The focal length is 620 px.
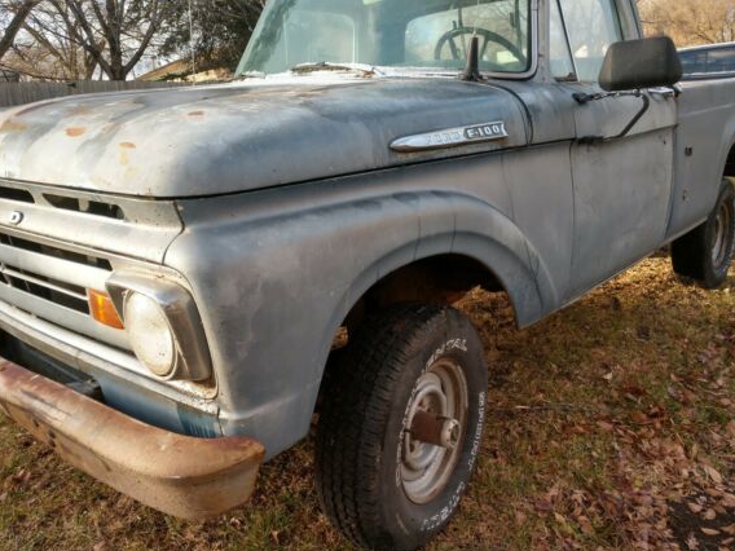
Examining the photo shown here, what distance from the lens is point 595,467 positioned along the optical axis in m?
2.69

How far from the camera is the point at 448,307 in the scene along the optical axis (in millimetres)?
2159

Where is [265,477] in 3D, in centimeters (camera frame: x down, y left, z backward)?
(86, 43, -266)

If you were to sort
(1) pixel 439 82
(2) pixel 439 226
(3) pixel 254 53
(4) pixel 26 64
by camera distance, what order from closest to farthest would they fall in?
(2) pixel 439 226, (1) pixel 439 82, (3) pixel 254 53, (4) pixel 26 64

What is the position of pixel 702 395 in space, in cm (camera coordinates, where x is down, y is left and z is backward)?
(64, -178, -326)

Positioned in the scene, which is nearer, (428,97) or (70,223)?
(70,223)

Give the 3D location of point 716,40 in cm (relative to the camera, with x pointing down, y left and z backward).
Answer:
(-1135, -1686, -2927)

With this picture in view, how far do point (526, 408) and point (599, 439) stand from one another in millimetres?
387

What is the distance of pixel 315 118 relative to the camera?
66.0 inches

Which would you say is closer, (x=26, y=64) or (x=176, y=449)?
(x=176, y=449)

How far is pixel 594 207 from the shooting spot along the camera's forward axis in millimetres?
2725

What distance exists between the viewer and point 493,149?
2.16 meters

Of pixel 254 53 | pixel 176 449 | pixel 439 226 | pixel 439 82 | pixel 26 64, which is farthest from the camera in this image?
pixel 26 64

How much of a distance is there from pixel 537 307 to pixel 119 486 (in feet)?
5.37

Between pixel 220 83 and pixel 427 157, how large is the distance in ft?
5.57

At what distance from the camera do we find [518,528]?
2.36 meters

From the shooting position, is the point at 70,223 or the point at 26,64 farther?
the point at 26,64

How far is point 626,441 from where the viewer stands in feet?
9.40

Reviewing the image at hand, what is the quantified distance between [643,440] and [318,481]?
5.63 ft

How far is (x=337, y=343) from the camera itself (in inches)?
139

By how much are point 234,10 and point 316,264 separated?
17.7 m

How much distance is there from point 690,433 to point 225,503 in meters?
2.38

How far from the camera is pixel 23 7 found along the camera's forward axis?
53.2 feet
